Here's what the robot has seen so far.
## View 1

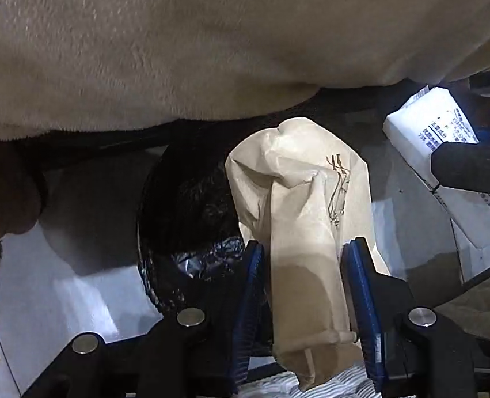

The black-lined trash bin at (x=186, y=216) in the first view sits 45.2 cm from the camera.
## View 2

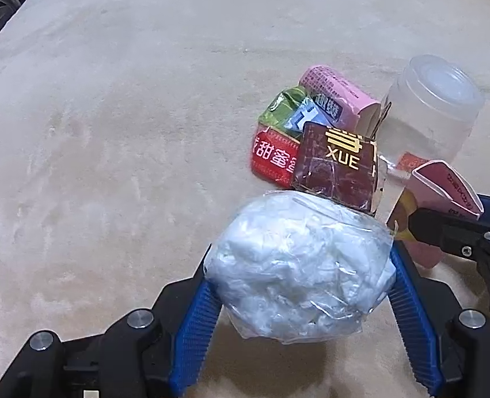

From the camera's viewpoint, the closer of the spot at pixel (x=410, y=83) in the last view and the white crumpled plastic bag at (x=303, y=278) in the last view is the white crumpled plastic bag at (x=303, y=278) in the last view.
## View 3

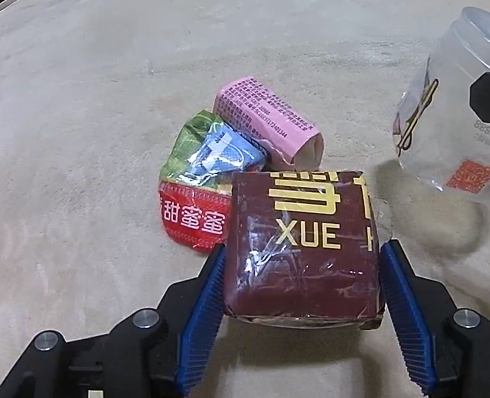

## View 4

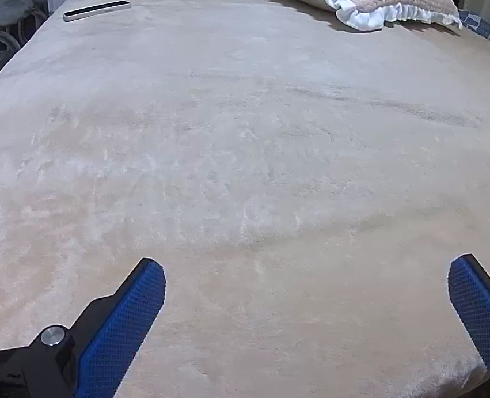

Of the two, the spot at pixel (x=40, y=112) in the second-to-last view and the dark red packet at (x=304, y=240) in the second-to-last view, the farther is the spot at pixel (x=40, y=112) in the second-to-last view.
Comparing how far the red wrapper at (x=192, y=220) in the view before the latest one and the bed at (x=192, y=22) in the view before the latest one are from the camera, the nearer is the red wrapper.
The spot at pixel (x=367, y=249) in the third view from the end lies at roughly 9.9 cm from the camera.
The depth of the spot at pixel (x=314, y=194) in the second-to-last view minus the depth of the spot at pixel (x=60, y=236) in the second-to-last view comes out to -5.8 cm.
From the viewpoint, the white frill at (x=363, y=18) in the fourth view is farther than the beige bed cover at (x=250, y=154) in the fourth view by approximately 32.3 cm.
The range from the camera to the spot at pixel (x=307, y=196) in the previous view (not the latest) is 12.1 cm.
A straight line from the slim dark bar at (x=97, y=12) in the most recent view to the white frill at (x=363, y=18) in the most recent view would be 56.8 cm long.
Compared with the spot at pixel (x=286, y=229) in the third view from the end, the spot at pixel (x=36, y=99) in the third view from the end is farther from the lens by 15.1 cm.
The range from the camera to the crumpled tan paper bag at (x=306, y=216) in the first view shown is 10.9 cm.
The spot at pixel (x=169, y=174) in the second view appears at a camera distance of 22.8 cm.
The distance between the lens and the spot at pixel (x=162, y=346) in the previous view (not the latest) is 7.5 cm.
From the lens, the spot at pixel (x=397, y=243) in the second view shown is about 11.1 cm away.
